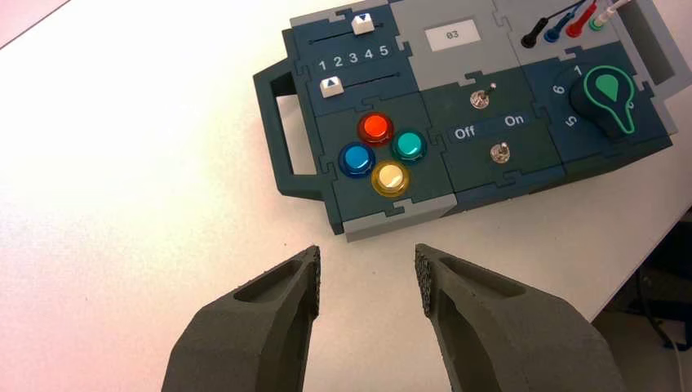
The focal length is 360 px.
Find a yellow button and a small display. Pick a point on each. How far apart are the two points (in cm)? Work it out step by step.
Yellow button: pixel (390, 178), depth ≈ 30.3 cm
Small display: pixel (453, 33), depth ≈ 34.2 cm
Difference in the image plane ≈ 15.8 cm
Depth difference = 34.2 - 30.3 = 3.9 cm
Straight-line distance = √(difference in the image plane² + depth difference²) = √(15.8² + 3.9²) = 16.3 cm
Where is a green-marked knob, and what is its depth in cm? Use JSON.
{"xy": [607, 98], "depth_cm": 29.8}
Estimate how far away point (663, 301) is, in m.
0.63
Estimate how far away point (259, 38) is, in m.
0.45
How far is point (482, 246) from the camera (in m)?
0.38
